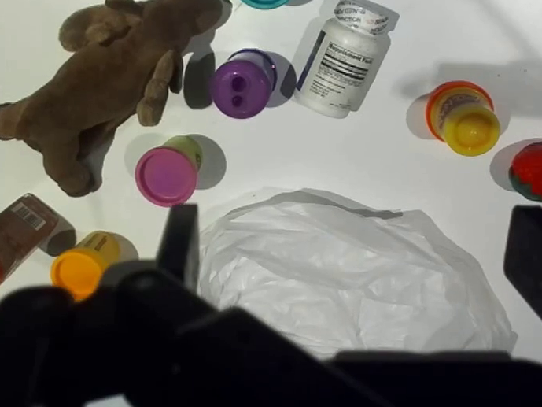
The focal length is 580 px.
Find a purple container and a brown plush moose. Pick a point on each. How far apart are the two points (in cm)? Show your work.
Purple container: at (242, 86), depth ≈ 42.5 cm
Brown plush moose: at (95, 79), depth ≈ 44.1 cm
Offset across the image ≈ 11.3 cm
Depth offset = 44.1 - 42.5 = 1.6 cm
Total distance = sqrt(offset across the image^2 + depth offset^2) = sqrt(11.3^2 + 1.6^2) = 11.4 cm
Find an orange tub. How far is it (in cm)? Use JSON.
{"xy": [79, 267], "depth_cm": 50.3}
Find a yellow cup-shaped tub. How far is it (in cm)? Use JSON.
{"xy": [465, 117], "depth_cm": 40.3}
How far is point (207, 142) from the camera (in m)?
0.506
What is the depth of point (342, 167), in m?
0.494
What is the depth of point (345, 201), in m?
0.504
